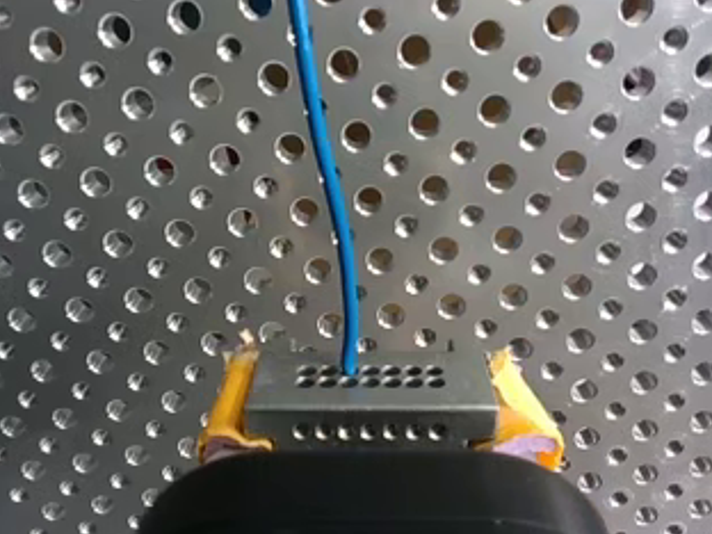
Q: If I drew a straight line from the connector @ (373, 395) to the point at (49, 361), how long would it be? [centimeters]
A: My estimate is 16.7 centimeters.
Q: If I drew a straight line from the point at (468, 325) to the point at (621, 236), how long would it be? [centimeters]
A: My estimate is 5.5 centimeters.
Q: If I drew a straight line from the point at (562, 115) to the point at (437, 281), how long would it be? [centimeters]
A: My estimate is 6.2 centimeters.
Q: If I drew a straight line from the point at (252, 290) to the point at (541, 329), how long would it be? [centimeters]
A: My estimate is 9.6 centimeters.
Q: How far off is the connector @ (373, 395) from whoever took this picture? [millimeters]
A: The camera is 108 millimeters from the connector @ (373, 395).
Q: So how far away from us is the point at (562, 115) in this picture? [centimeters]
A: It's about 19.9 centimeters away.
